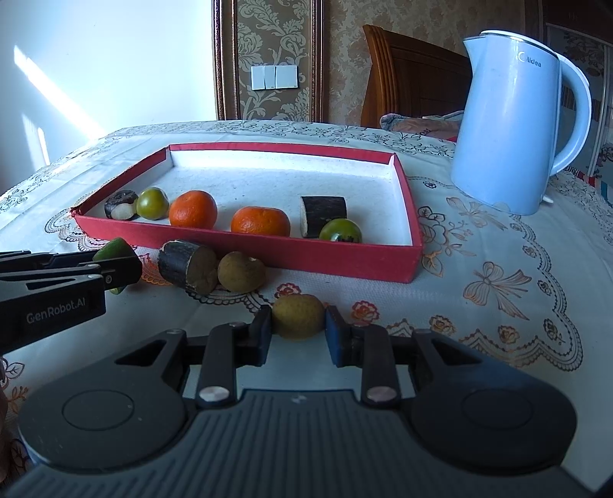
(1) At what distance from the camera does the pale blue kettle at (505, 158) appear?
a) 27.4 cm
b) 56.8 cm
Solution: a) 27.4 cm
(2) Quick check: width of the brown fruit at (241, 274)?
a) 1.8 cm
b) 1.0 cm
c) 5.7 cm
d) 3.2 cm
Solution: d) 3.2 cm
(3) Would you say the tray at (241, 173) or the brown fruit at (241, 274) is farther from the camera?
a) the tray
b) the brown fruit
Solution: a) the tray
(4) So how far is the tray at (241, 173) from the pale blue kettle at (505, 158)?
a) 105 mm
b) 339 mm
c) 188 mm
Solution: b) 339 mm
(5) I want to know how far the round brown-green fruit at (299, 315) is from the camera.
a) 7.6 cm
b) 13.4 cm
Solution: b) 13.4 cm
